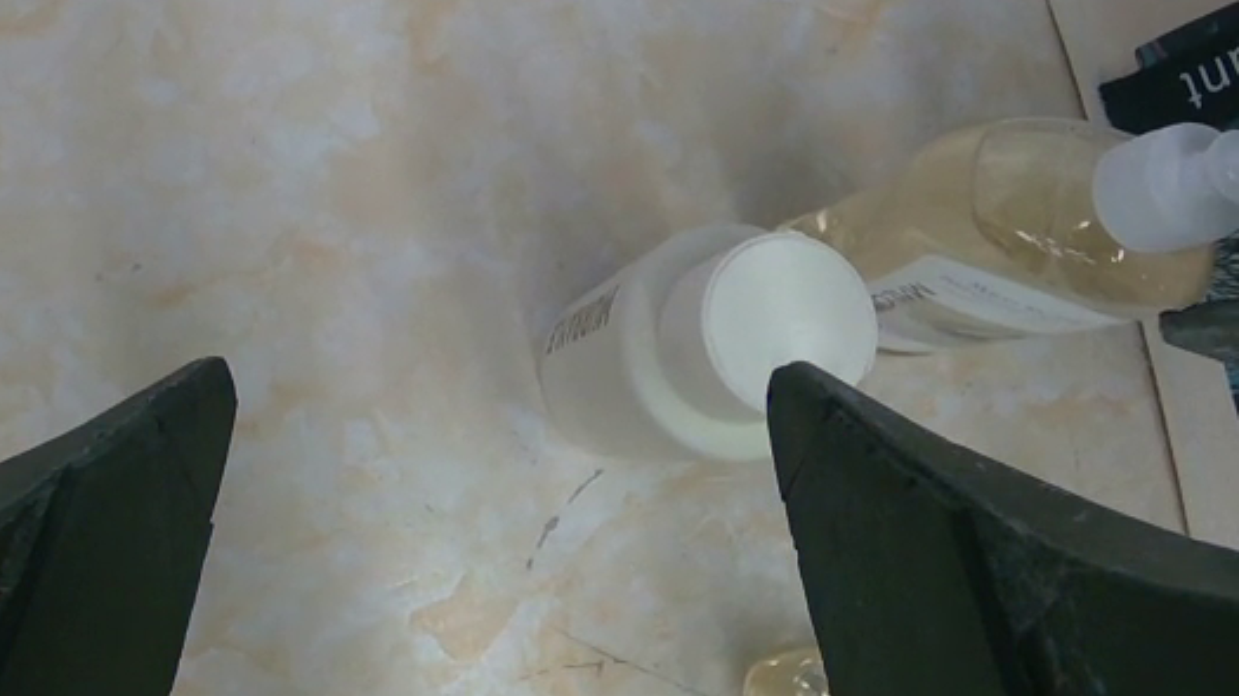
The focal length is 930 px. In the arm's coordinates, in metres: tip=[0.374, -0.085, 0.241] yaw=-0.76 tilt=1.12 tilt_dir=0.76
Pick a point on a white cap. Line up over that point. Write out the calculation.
White cap: at (1162, 185)
Going straight down, the gripper lands at: (447, 455)
Gap right in the image ~ 0.166 m
Gap up in the image ~ 0.057 m
Image right, in the arm's axes = (cos(yaw), sin(yaw)) = (cos(-0.76), sin(-0.76)) = (0.725, -0.689)
Image up, in the arm's axes = (-sin(yaw), cos(yaw)) = (0.689, 0.725)
Move = gap right * image right + gap up * image up = 0.166 * (0.725, -0.689) + 0.057 * (0.689, 0.725) = (0.160, -0.073) m
New position = tip + move = (0.374, -0.085) + (0.160, -0.073) = (0.534, -0.158) m
Length of the move = sqrt(0.160**2 + (-0.073)**2) = 0.176 m
Already lined up (within 0.02 m)? 0.176 >= 0.02, so no
